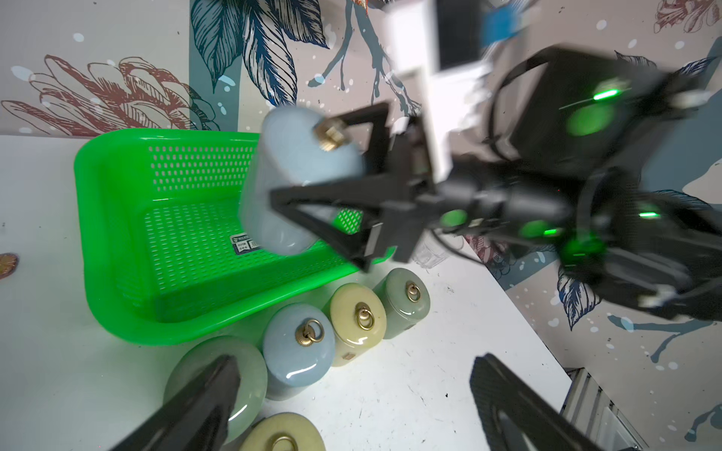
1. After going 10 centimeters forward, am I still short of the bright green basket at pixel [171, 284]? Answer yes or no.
yes
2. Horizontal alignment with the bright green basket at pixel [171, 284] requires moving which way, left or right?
left
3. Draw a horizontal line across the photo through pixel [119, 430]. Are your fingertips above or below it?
above
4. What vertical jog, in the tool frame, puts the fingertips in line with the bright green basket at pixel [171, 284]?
12.5 centimeters down
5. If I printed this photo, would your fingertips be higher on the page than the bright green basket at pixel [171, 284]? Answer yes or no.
no
